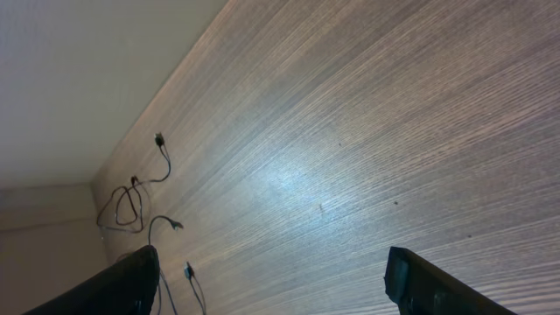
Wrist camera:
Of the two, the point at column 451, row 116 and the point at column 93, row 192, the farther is the point at column 93, row 192.
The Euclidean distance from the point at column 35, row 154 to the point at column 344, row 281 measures 28.4in.
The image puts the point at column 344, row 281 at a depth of 14.5in.
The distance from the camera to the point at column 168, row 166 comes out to 23.8in.
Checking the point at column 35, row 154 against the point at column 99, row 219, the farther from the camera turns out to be the point at column 99, row 219.
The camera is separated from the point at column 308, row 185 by 15.6in.
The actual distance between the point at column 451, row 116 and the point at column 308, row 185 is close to 7.5in.
